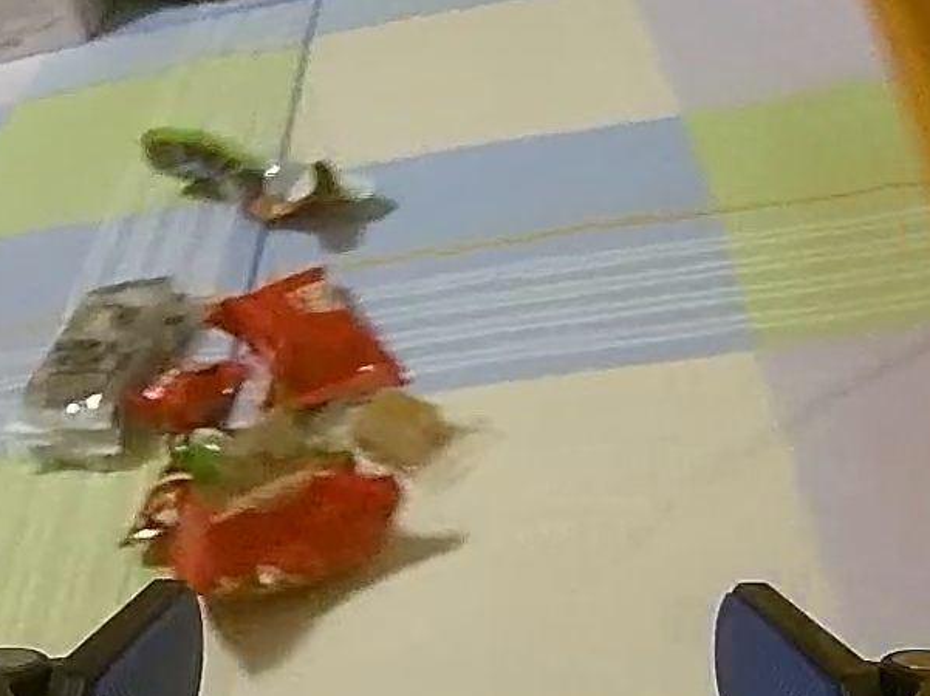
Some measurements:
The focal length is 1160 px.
Prompt: Relative to the red snack packet located at (325, 354), is steering to the left a move toward or away from it?
Response: Toward.

Prompt: Say someone nudges the red snack packet located at (325, 354) straight away from the middle of the picture. Would it slide left or right?
Response: Left.

